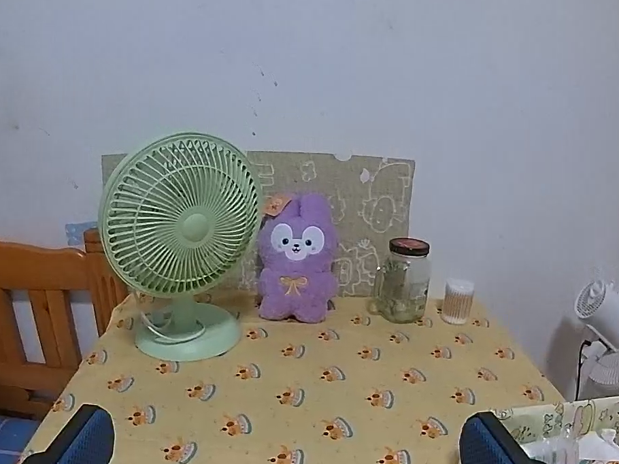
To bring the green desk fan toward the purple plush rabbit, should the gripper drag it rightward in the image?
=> yes
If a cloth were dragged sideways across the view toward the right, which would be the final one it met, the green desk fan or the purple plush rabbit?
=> the purple plush rabbit
